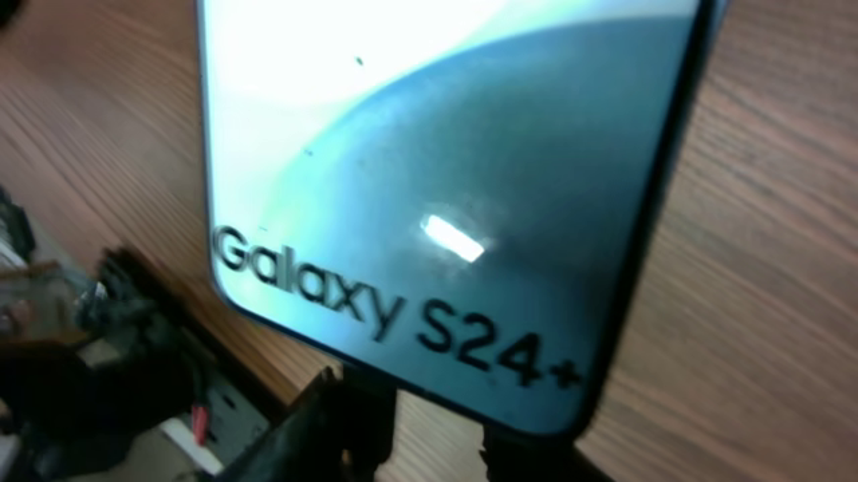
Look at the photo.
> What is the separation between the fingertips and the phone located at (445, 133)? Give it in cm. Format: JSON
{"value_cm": 6.2}
